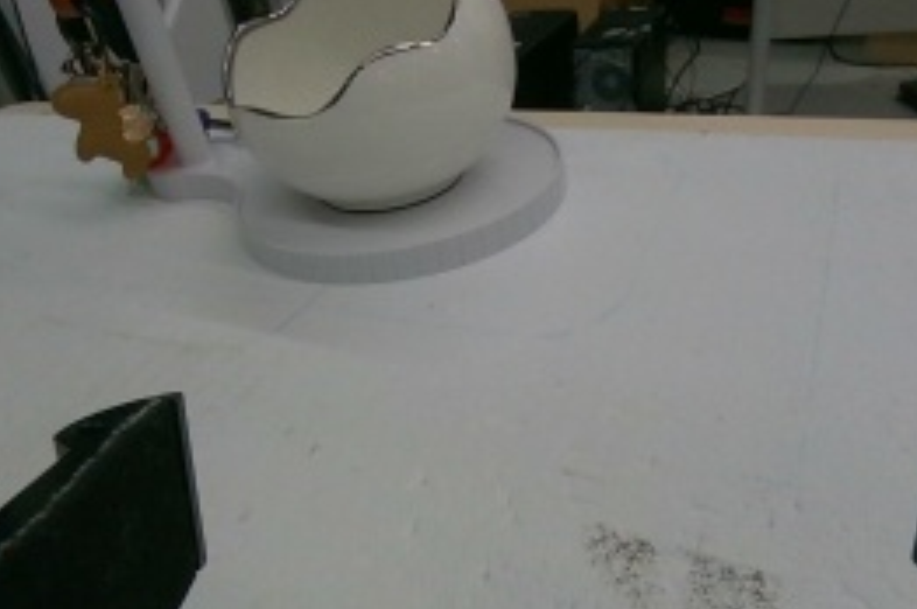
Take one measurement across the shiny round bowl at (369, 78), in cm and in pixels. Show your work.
Actual size: about 12.9 cm
Edges: (229, 91), (509, 91)
Size in pixels = 509 - 229 = 280 px
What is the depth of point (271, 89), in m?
0.370
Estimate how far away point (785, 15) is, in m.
1.649
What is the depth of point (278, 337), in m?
0.309
